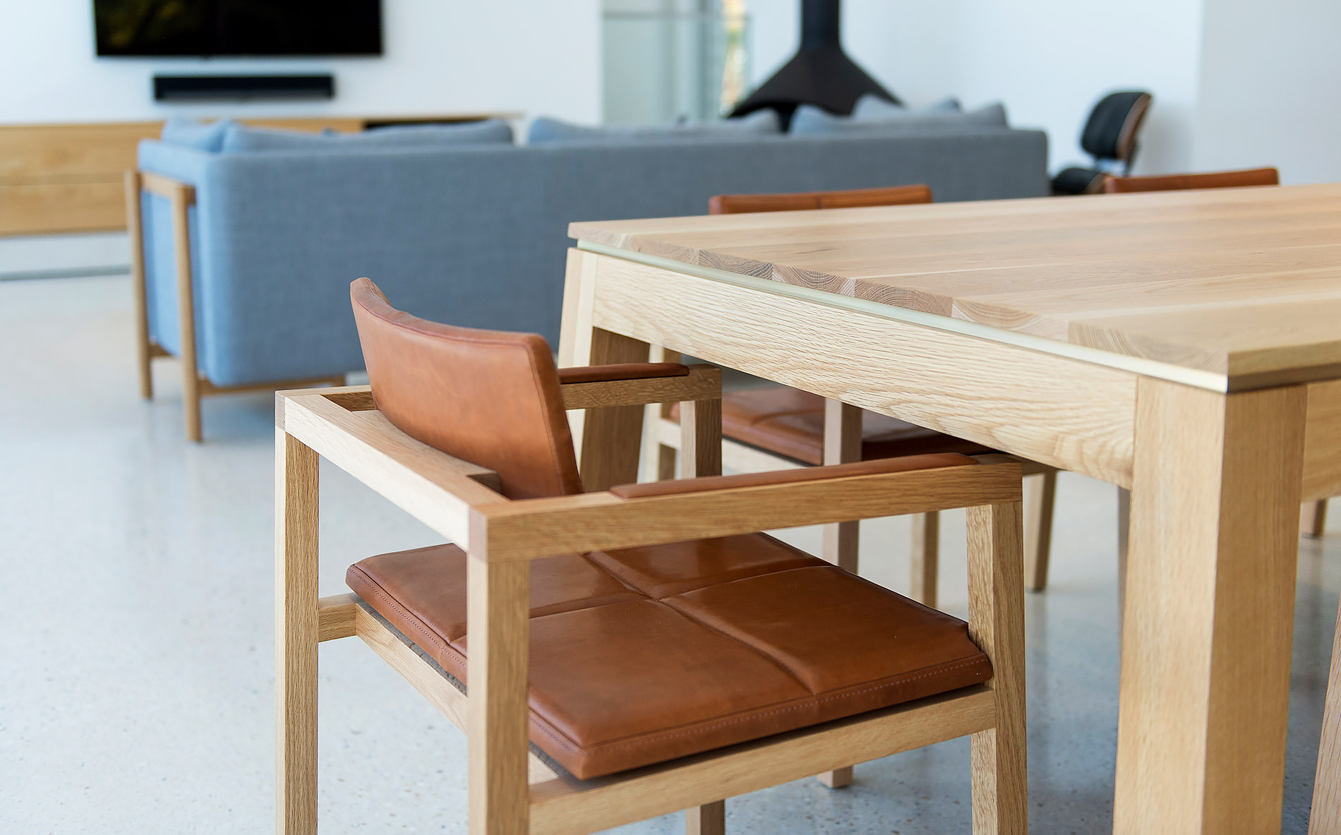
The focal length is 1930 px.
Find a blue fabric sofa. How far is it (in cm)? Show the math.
Position in the image: (475, 223)
Endpoints: (147, 277), (1045, 142)
Size in the image = sqrt((1045 - 147)^2 + (277 - 142)^2) = 908 px
Physical size: about 208.8 cm
Distance = focal length * physical size / size in the image = 1930 * 208.8 / 908 = 443.8 cm
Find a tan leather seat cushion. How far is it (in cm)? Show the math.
Position in the image: (685, 646)
Endpoints: (353, 587), (986, 662)
Size in the image = sqrt((986 - 353)^2 + (662 - 587)^2) = 637 px
Physical size: about 58.2 cm
Distance = focal length * physical size / size in the image = 1930 * 58.2 / 637 = 176.3 cm
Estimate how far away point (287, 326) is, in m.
4.264
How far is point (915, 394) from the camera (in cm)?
181.7
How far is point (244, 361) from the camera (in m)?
4.224
